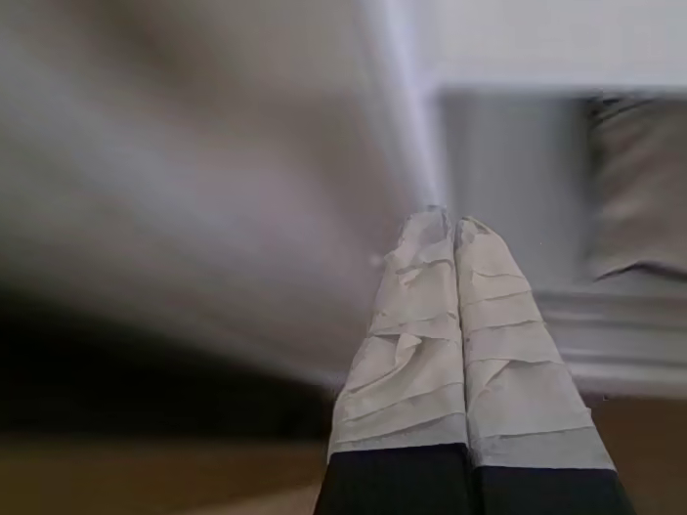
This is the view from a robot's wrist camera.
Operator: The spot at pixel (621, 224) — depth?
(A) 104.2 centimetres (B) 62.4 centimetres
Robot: B
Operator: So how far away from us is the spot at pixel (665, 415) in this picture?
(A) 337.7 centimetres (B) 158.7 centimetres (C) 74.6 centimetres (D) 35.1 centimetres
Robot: C
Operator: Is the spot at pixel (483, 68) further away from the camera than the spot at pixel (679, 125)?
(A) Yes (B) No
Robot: B
